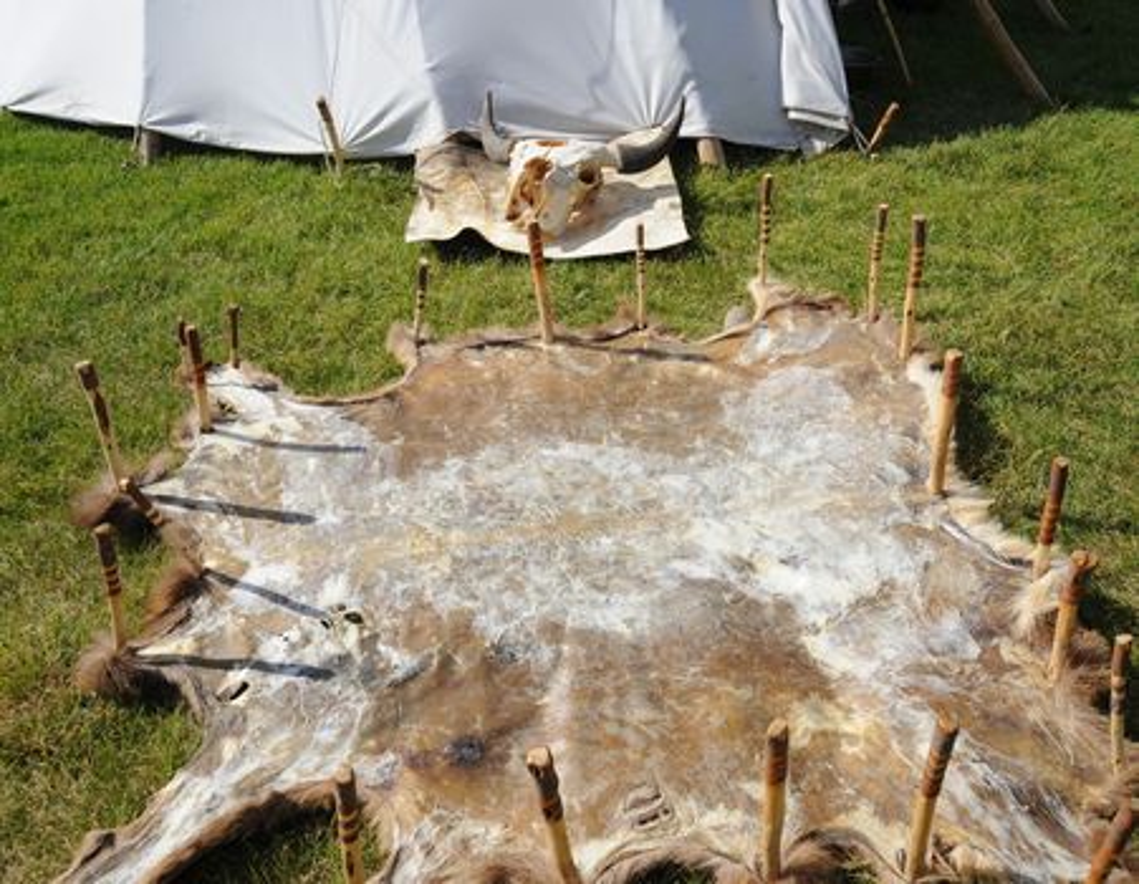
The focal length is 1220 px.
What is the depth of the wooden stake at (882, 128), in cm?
658.0
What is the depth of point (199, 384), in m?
4.111
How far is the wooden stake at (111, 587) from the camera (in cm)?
313.2
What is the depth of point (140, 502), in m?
3.846
